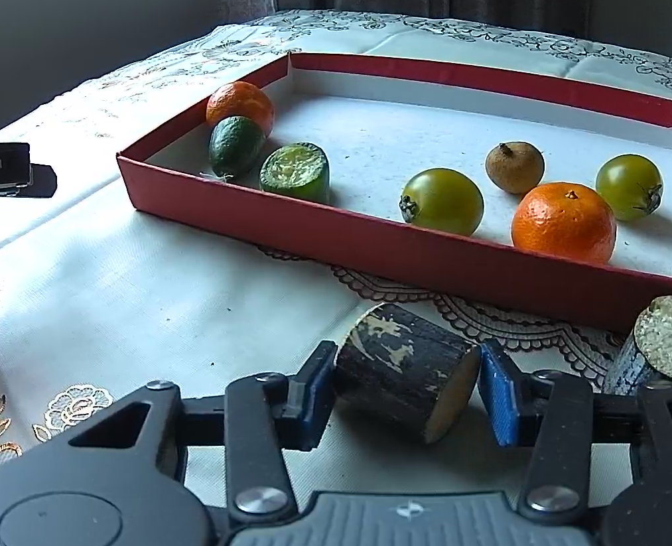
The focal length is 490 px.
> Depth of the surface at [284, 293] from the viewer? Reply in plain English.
The image puts the surface at [284, 293] at a depth of 20.6 centimeters.
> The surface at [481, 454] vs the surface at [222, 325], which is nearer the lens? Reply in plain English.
Of the surface at [481, 454] and the surface at [222, 325], the shallower in depth is the surface at [481, 454].
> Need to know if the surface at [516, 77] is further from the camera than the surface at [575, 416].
Yes.
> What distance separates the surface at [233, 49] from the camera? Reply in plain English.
The camera is separated from the surface at [233, 49] by 53.1 centimeters.
